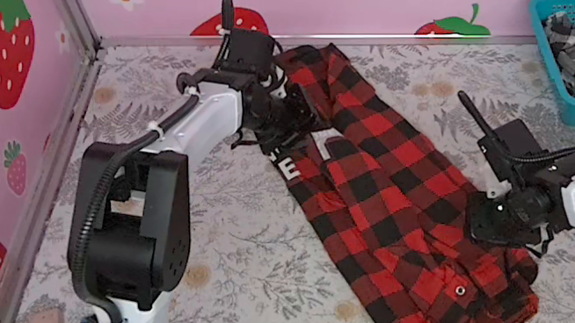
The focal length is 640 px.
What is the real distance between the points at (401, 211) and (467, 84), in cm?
32.6
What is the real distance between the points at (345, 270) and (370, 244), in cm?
5.5
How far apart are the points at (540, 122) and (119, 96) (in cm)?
74.8
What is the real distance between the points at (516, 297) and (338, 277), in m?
0.253
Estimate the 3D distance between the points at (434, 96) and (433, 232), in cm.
28.7
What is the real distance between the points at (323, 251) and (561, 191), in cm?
41.0
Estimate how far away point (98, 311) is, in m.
0.582
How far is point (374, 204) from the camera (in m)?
0.967
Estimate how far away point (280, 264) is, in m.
0.948
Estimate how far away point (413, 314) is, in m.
0.892
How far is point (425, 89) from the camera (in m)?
1.160
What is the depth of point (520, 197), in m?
0.713
